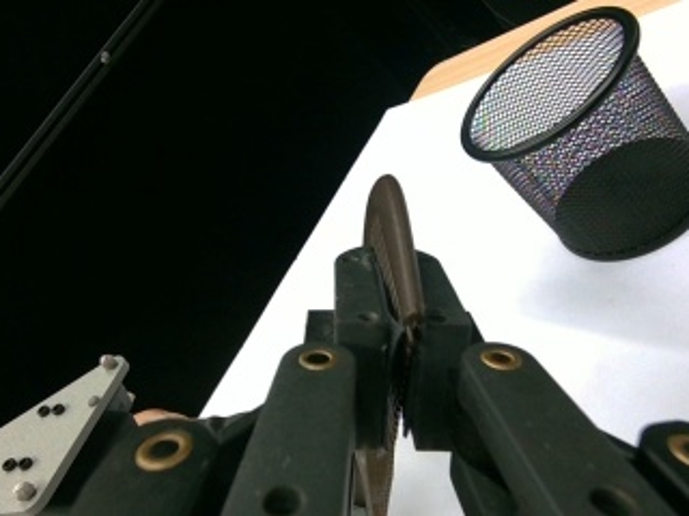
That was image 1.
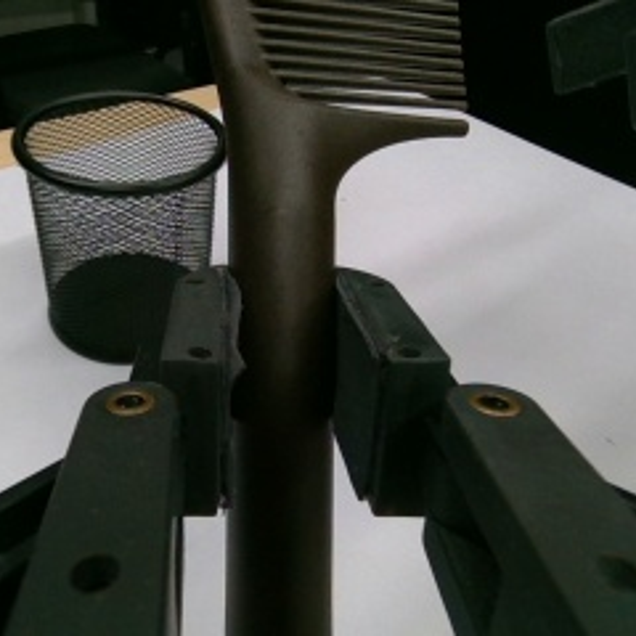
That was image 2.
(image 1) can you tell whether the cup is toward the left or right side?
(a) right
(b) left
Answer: a
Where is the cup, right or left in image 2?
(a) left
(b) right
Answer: a
